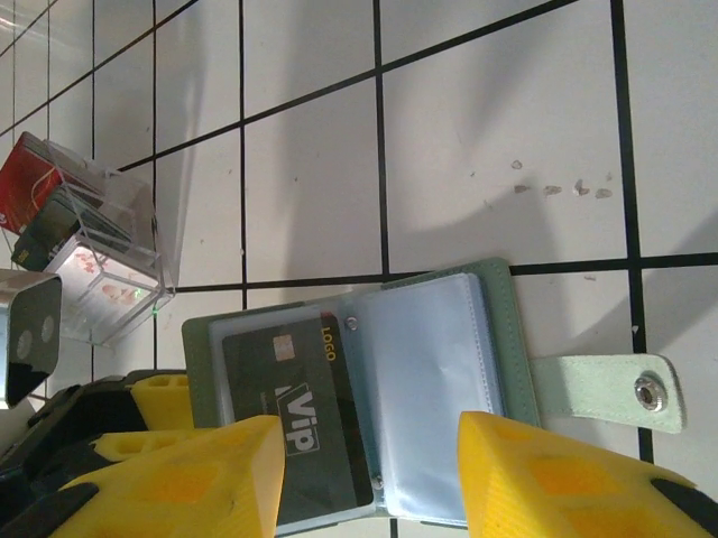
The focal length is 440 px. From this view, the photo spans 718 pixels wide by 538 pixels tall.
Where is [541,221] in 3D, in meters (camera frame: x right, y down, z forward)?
(0.069, -0.020, 0.167)

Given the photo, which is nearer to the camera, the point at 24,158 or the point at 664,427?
the point at 664,427

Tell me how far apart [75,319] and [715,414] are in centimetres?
37.3

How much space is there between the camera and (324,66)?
23.3 centimetres

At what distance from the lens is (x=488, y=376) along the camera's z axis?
0.173 metres

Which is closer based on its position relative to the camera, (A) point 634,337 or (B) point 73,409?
(A) point 634,337

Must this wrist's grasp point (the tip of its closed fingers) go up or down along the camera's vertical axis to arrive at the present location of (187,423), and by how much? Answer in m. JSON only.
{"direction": "down", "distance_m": 0.036}

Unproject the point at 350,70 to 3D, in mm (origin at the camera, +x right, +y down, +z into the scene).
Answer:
(-4, -103, 223)

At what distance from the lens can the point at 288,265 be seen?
24.4 centimetres

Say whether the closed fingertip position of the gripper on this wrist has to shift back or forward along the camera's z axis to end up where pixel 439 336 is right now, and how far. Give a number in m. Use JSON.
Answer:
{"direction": "forward", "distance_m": 0.091}

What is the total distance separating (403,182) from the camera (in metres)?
0.203

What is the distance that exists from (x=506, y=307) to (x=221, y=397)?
0.129 metres

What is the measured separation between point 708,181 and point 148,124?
0.344 metres

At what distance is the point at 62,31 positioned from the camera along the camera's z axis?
43.4 cm

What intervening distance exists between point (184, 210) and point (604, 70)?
0.256 meters

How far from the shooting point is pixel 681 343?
14.1cm

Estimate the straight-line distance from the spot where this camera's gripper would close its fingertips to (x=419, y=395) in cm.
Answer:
10.0

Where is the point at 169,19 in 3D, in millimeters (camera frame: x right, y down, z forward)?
(-140, -188, 324)

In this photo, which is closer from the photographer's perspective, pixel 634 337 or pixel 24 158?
pixel 634 337

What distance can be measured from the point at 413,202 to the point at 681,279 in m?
0.104

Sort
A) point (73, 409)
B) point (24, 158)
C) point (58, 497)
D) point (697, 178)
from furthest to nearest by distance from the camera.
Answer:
point (24, 158) → point (73, 409) → point (697, 178) → point (58, 497)

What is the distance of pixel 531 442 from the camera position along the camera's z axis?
0.241ft

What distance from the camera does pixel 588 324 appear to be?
0.515 feet

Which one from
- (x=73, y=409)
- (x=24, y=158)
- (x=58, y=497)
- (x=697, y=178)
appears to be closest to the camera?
(x=58, y=497)

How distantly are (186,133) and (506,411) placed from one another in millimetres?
268

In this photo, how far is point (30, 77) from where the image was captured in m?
0.480

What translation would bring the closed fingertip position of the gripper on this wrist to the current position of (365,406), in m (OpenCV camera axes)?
(0.001, 0.025, 0.106)
